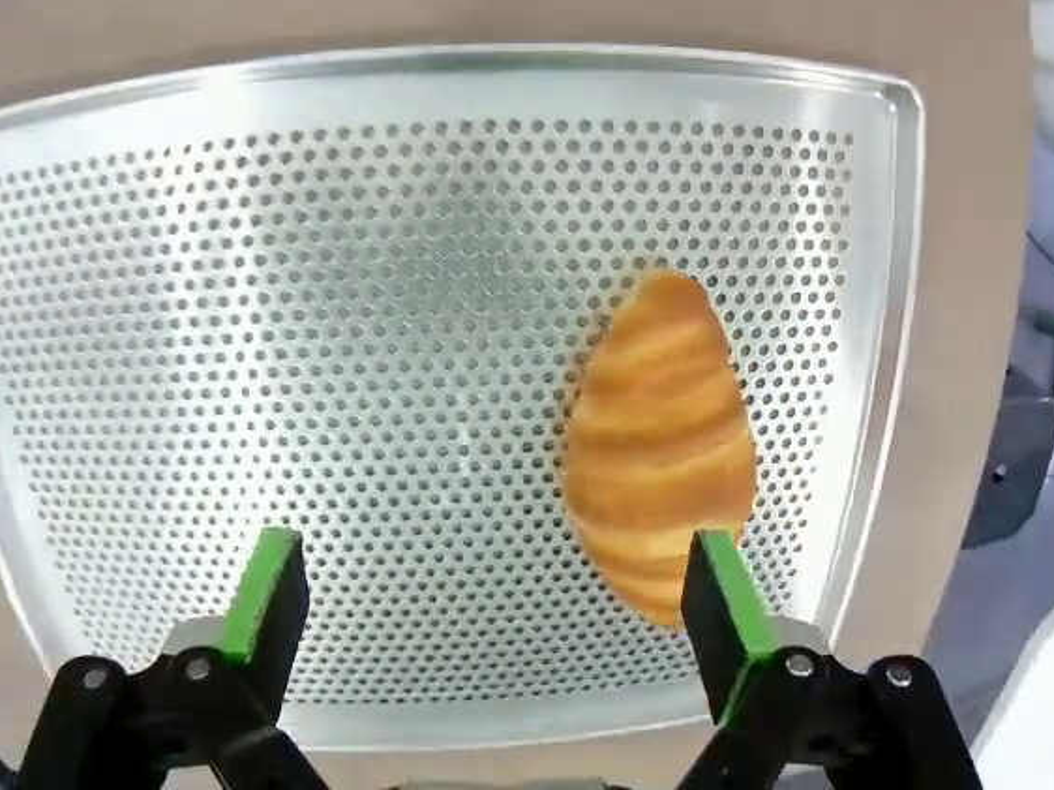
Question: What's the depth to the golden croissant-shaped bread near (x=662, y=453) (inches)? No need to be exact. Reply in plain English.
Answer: Looking through the camera, the golden croissant-shaped bread near (x=662, y=453) is about 8 inches away.

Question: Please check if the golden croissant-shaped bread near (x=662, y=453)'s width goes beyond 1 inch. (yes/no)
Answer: yes

